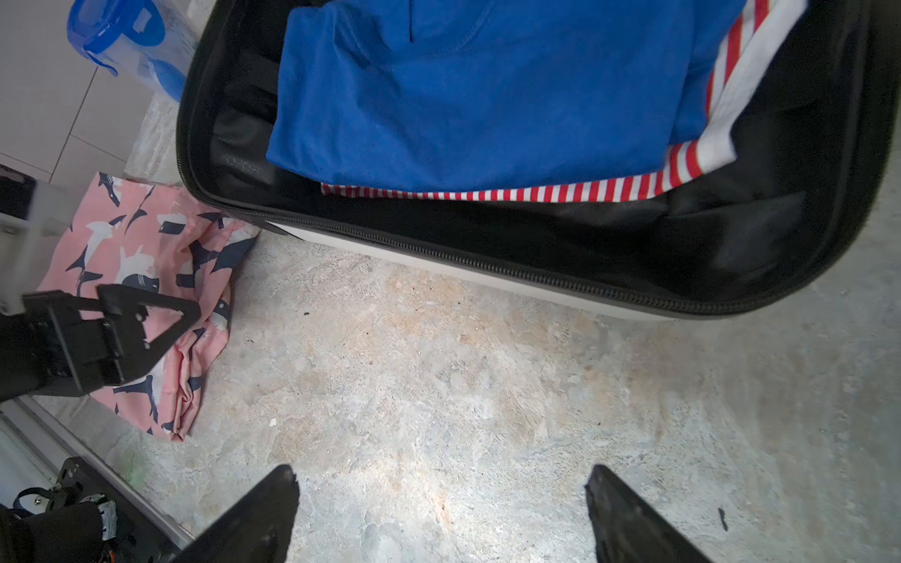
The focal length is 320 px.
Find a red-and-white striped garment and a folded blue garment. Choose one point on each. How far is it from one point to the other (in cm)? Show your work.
Red-and-white striped garment: at (536, 193), depth ≈ 21.7 cm
Folded blue garment: at (463, 97), depth ≈ 22.3 cm
Offset across the image ≈ 8.2 cm
Depth offset = 22.3 - 21.7 = 0.6 cm
Total distance = sqrt(offset across the image^2 + depth offset^2) = sqrt(8.2^2 + 0.6^2) = 8.2 cm
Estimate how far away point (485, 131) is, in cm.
20.5
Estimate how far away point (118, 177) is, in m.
0.49
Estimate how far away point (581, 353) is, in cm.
23.1
